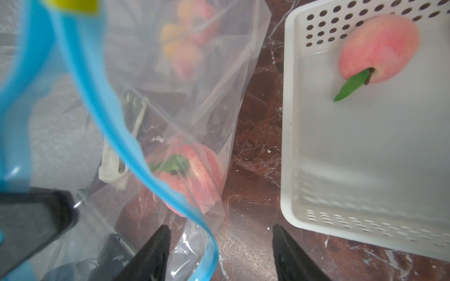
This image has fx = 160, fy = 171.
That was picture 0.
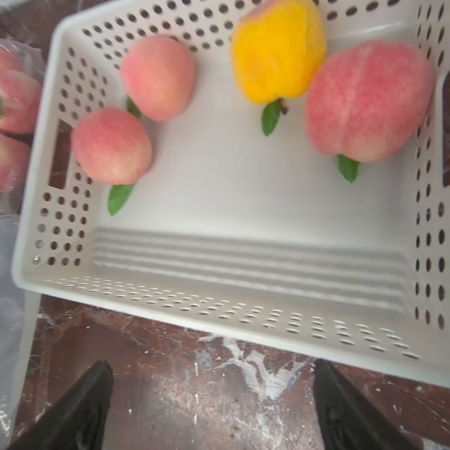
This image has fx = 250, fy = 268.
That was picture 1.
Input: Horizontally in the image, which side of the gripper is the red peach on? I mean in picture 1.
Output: left
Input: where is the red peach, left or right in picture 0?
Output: right
